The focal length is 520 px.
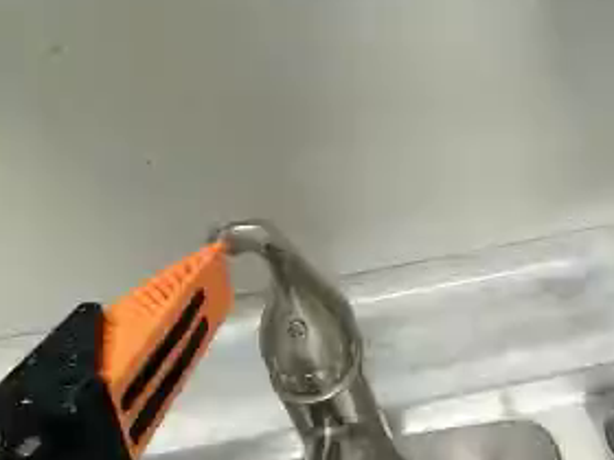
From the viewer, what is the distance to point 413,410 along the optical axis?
1.370 feet

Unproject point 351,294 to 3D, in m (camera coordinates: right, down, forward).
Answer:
(0.034, 0.046, 0.398)

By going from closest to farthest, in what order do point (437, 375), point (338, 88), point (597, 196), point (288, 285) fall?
point (288, 285)
point (338, 88)
point (597, 196)
point (437, 375)

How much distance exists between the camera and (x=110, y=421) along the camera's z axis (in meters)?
0.140

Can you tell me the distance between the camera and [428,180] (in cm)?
33.8

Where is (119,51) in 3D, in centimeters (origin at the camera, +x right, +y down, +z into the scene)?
(-9.4, -9.2, 28.2)

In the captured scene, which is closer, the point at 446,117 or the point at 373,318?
the point at 446,117

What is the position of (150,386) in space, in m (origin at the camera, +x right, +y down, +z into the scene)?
(-0.038, 0.038, 0.155)

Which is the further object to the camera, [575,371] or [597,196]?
[575,371]

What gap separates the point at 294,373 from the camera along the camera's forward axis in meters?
0.270

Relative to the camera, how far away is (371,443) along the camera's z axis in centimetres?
30.8

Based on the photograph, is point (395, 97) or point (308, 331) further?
point (395, 97)

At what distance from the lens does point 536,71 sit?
0.277 meters

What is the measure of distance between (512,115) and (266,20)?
0.155 m

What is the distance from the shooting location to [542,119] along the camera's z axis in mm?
301

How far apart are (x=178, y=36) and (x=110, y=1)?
0.033 meters

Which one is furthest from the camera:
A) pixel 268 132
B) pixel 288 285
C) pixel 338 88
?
pixel 268 132

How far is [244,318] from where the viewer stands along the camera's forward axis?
407mm

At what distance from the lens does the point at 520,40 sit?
0.264 metres

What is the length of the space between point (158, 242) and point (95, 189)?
5.3cm

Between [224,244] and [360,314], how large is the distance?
21.5 cm

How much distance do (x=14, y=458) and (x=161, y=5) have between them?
0.678 feet

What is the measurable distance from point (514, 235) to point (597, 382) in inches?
5.22
